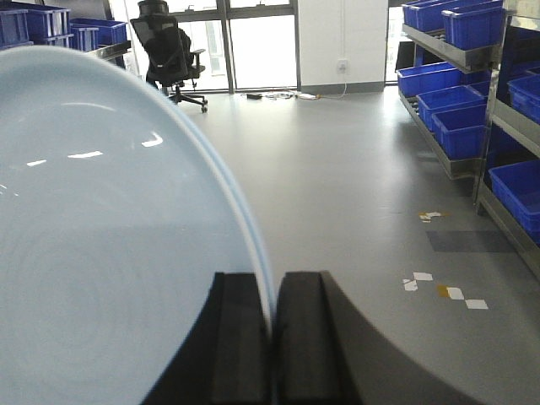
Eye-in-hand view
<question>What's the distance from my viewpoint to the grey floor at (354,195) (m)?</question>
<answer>2.381 m.</answer>
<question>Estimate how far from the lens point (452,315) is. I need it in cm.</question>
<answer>150.1 cm.</answer>
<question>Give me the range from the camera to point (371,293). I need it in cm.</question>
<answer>163.1 cm.</answer>
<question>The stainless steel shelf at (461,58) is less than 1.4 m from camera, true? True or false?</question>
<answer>False.</answer>
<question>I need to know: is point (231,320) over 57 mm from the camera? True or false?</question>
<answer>True.</answer>
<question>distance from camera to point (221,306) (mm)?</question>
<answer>98 mm.</answer>
